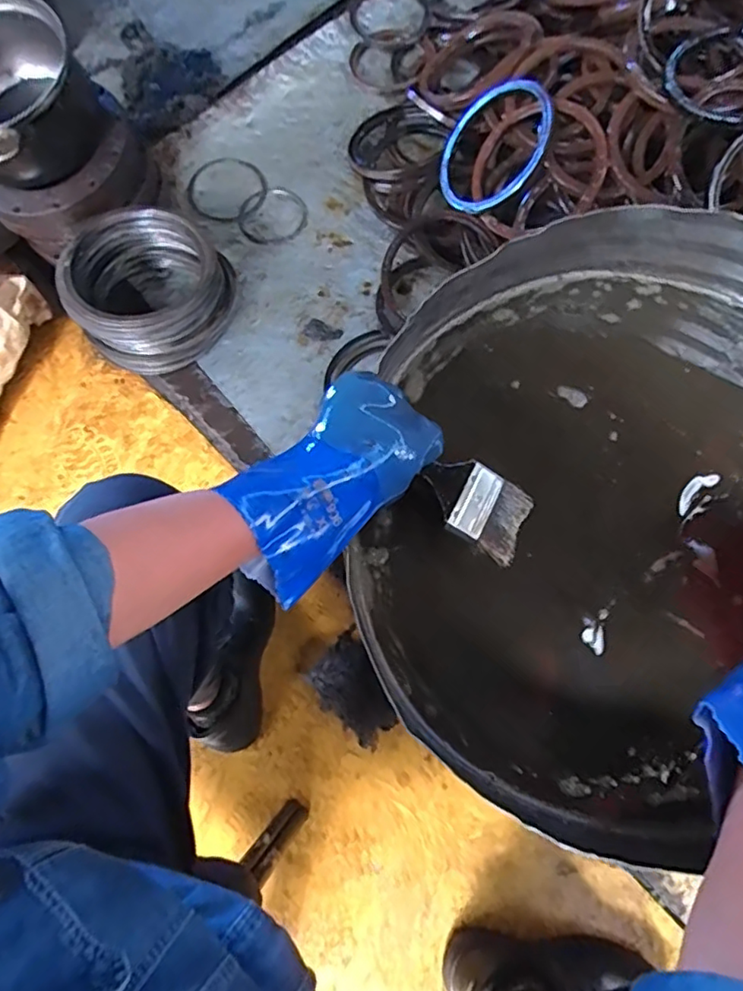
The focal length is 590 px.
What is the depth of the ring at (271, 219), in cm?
108.1
